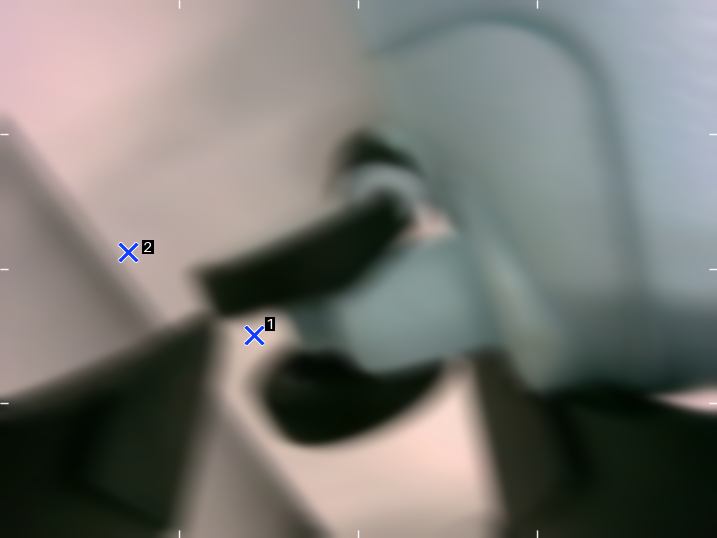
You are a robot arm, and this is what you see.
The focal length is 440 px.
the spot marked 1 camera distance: 35 centimeters
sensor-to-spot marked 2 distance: 33 centimeters
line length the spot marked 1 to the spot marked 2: 11 centimeters
